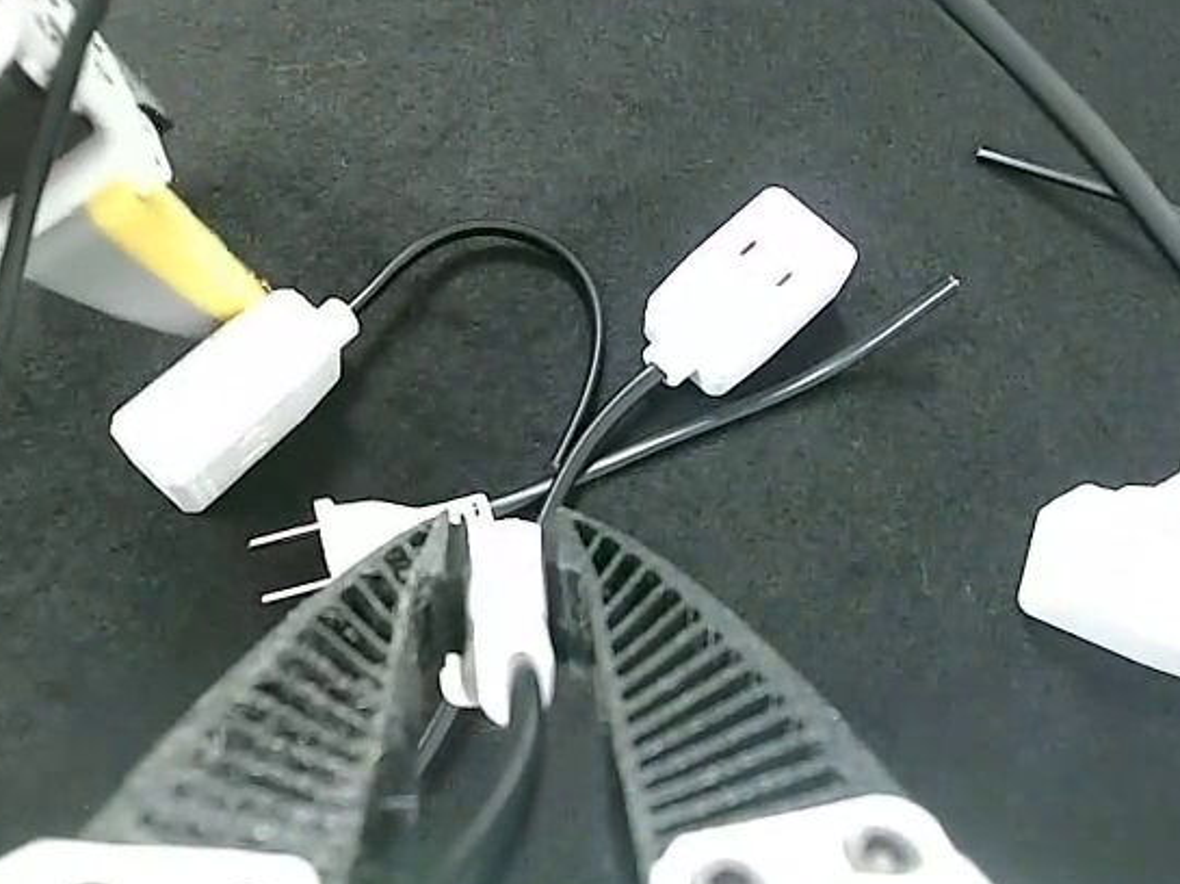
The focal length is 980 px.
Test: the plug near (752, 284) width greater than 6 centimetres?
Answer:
no
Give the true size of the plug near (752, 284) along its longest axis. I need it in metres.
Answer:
Somewhere around 0.054 metres.
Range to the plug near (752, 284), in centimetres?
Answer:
The depth is 23.6 centimetres.
